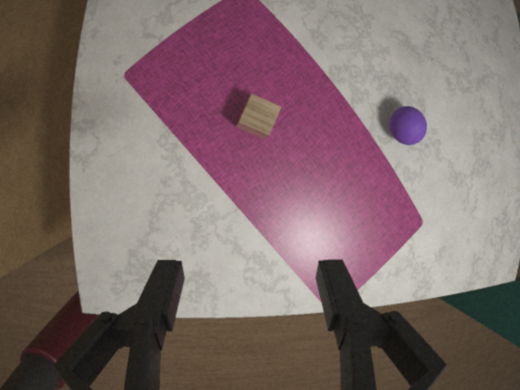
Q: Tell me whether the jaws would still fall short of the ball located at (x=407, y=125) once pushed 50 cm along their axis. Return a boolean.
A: false
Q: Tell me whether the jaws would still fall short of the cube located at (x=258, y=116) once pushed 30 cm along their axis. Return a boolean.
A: false
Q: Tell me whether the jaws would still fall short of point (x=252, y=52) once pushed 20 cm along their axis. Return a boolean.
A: true
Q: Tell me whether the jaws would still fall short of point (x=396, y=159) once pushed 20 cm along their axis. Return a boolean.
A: true
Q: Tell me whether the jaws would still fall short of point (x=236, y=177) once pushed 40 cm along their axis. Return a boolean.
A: false
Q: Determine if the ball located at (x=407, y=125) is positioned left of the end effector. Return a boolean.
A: false
